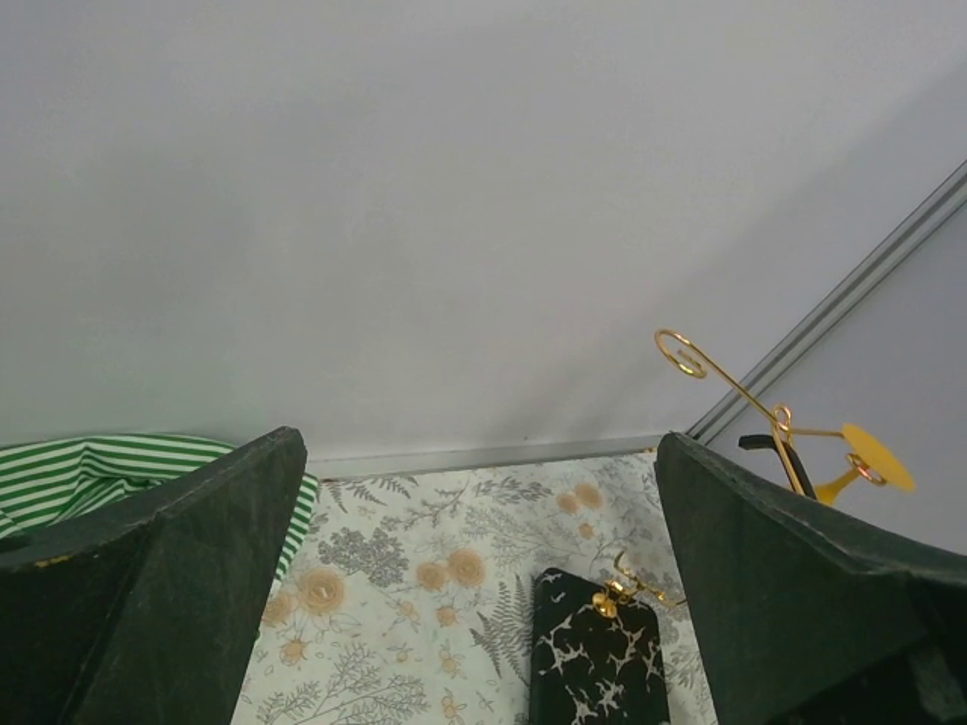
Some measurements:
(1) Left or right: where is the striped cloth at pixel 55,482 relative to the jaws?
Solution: left
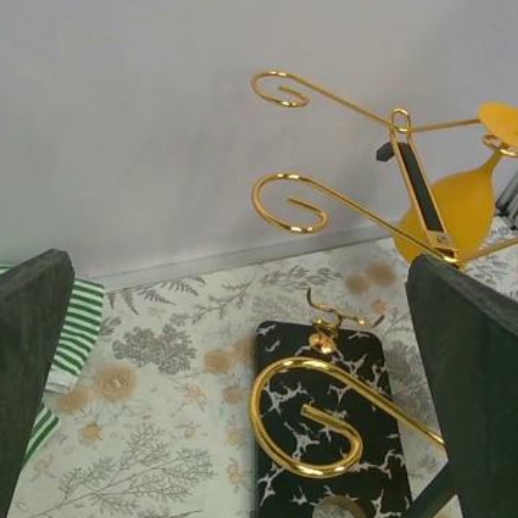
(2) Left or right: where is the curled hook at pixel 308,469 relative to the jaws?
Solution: right
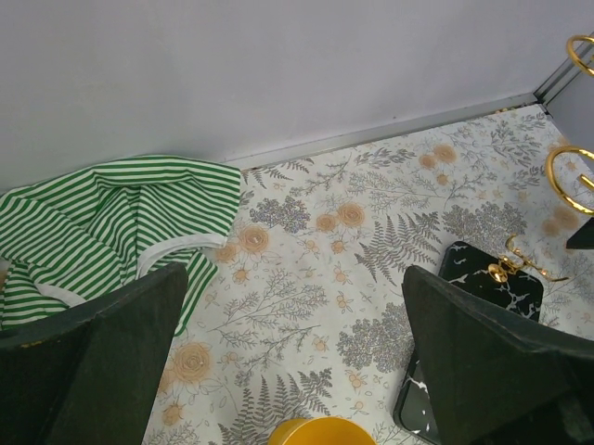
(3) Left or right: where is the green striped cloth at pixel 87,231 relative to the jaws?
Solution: left
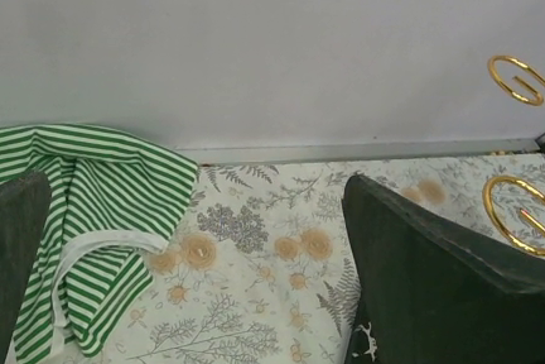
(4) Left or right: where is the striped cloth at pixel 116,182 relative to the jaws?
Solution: left
